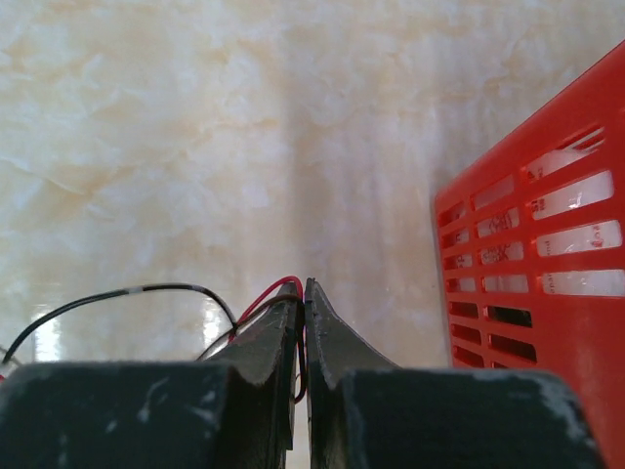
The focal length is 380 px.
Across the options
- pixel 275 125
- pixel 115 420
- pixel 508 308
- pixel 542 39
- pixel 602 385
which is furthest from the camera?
pixel 542 39

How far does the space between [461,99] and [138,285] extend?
0.265 metres

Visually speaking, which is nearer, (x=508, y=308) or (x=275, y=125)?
(x=508, y=308)

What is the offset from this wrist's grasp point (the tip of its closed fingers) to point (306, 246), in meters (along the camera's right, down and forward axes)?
(-0.001, -0.014, 0.114)

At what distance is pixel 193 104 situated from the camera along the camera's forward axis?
261mm

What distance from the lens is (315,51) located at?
10.81 inches

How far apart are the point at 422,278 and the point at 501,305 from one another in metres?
0.085

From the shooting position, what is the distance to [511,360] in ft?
0.593

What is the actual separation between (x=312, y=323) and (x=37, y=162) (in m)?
0.241

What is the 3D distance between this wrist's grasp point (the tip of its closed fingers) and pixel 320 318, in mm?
47

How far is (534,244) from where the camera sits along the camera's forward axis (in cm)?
15.6

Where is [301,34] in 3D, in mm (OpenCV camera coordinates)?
(-8, -146, 274)

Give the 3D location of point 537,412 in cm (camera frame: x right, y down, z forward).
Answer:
(1.9, 1.5, 3.1)

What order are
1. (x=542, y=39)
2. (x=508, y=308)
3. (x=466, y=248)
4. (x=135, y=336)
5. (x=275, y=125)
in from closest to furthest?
(x=508, y=308)
(x=466, y=248)
(x=135, y=336)
(x=275, y=125)
(x=542, y=39)

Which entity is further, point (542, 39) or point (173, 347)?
point (542, 39)

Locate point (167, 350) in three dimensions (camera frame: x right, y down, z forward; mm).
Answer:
(-94, 73, 247)

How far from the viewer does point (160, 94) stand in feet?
0.848

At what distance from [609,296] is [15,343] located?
30.7 cm

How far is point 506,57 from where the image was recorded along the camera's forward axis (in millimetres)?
293

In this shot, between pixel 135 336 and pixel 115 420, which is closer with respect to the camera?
pixel 115 420

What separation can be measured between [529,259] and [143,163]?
0.232 m

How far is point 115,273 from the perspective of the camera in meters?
0.246

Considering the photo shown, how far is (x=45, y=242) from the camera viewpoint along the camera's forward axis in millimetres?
242

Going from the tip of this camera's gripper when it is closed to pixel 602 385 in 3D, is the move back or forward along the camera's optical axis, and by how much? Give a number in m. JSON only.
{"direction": "back", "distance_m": 0.023}

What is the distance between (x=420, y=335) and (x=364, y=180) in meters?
0.116

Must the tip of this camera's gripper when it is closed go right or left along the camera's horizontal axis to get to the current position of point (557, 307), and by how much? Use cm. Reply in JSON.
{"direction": "right", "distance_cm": 9.7}

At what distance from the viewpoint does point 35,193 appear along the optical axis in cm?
24.4
